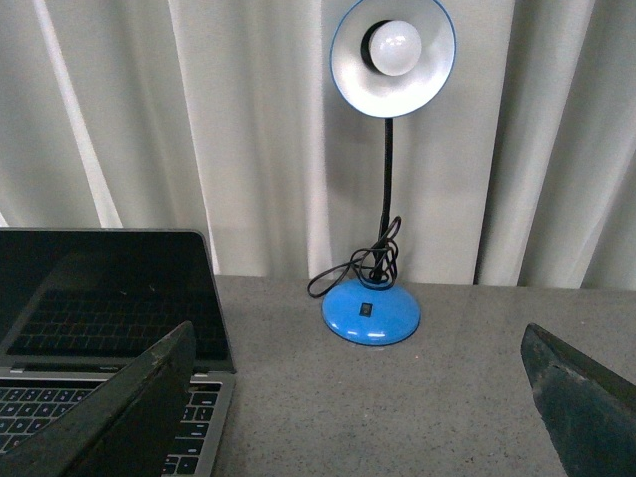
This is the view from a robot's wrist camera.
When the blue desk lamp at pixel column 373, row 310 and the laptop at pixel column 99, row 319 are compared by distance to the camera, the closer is the laptop.
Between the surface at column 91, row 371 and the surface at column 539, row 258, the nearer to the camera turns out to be the surface at column 91, row 371.
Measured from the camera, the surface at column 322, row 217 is 23 in away.
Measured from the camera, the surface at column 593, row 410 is 3 in away.
